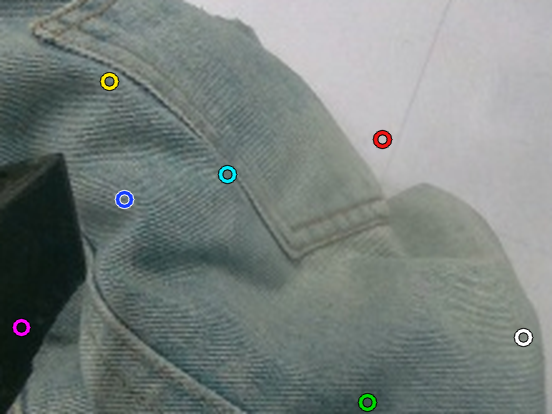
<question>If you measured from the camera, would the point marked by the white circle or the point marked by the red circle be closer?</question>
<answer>Pretty sure it's the point marked by the white circle.</answer>
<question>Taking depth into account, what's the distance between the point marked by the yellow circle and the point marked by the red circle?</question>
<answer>They're about 5.8 inches apart.</answer>
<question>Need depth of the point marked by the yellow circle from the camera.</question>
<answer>5.5 inches, roughly.</answer>
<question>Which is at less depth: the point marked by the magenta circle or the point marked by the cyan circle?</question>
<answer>The point marked by the magenta circle, it seems.</answer>
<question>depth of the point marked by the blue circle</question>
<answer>It's roughly 5.2 inches from the lens.</answer>
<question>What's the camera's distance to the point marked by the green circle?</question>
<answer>4.6 inches, roughly.</answer>
